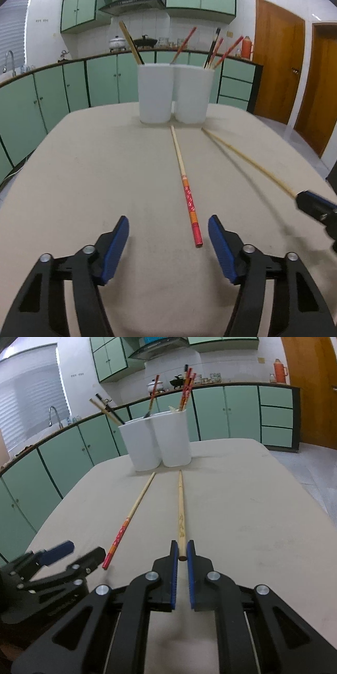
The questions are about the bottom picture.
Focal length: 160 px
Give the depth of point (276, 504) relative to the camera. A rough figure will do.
approx. 185mm
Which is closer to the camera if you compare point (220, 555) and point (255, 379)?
point (220, 555)
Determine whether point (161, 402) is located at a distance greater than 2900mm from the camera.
no
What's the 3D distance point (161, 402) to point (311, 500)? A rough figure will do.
approx. 1955mm
